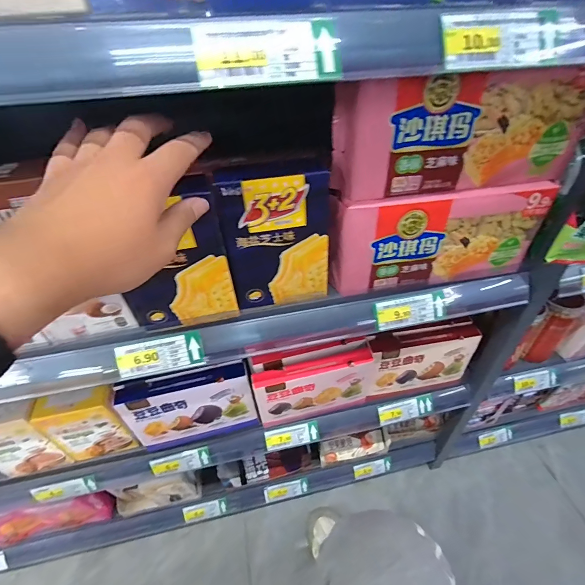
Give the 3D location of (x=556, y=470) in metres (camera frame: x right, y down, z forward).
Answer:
(0.696, 0.470, 0.826)

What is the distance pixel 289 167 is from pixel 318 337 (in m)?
0.217

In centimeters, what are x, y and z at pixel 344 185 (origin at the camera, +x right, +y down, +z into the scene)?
(5.6, -11.1, 35.4)

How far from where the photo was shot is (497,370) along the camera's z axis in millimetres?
595

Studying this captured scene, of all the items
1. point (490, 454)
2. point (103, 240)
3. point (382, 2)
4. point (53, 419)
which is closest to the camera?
point (103, 240)

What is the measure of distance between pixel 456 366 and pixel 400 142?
41.7 cm

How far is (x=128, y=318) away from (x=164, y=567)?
705 mm

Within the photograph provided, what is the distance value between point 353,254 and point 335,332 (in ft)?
0.382

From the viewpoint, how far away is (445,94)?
29.5 centimetres

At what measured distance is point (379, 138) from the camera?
1.022ft

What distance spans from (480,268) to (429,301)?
78 mm

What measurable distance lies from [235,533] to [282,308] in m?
0.687

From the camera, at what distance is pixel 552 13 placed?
24.4 cm

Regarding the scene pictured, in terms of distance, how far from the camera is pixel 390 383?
0.565 m

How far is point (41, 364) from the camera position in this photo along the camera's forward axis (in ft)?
1.267

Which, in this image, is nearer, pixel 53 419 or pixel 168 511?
pixel 53 419

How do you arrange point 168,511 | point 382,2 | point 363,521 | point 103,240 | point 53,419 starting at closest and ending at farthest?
point 103,240 → point 382,2 → point 363,521 → point 53,419 → point 168,511

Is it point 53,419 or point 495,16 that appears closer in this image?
point 495,16

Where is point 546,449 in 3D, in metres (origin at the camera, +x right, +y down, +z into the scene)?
(0.683, 0.424, 0.848)

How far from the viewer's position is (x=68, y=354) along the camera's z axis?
390 millimetres

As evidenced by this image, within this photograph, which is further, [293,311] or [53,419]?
[53,419]

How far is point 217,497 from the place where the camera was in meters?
0.744

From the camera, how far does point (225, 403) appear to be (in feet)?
1.704
